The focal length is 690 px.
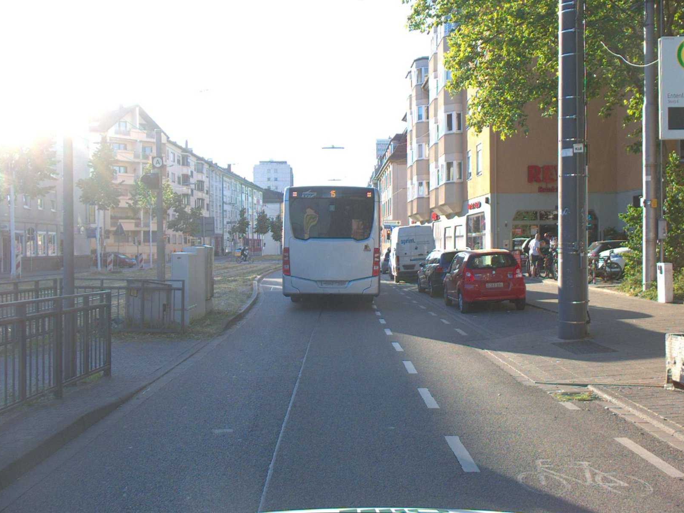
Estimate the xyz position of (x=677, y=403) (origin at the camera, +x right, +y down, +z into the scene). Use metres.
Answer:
(3.30, 1.38, 6.73)

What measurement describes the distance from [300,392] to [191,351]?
11.0ft

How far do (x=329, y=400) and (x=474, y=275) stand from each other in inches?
397

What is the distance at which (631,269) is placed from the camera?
2248 cm

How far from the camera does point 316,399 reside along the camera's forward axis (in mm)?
7102

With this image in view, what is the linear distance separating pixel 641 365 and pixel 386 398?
3645 mm

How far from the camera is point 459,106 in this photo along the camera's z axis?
40.8 metres

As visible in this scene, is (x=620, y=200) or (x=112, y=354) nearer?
(x=112, y=354)

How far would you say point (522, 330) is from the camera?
12823 millimetres

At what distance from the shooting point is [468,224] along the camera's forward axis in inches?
1584

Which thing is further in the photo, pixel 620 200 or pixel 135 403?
pixel 620 200

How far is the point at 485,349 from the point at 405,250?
829 inches

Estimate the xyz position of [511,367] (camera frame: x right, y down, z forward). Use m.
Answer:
(2.25, 1.41, 9.13)

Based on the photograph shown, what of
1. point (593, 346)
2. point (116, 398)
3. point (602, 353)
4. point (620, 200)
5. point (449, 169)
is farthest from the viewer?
point (449, 169)

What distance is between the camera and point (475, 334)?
1257 centimetres

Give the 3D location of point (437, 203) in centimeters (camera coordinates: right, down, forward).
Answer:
(623, -327, 4483)

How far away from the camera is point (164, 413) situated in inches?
257

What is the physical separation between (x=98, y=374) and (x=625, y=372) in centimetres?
619

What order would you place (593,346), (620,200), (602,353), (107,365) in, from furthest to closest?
(620,200) → (593,346) → (602,353) → (107,365)

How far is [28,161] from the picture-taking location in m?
28.4

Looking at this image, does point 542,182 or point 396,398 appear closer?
point 396,398

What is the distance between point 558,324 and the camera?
13.3 m

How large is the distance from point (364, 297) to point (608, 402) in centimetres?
1322
